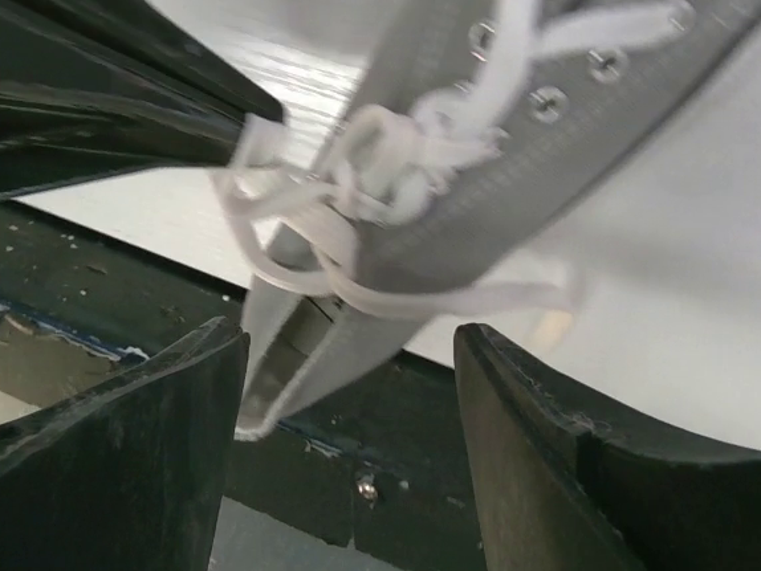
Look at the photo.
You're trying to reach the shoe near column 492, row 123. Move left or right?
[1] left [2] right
[2]
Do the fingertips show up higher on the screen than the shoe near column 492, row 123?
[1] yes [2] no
[2]
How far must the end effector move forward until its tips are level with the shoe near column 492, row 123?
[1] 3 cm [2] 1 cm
[1]
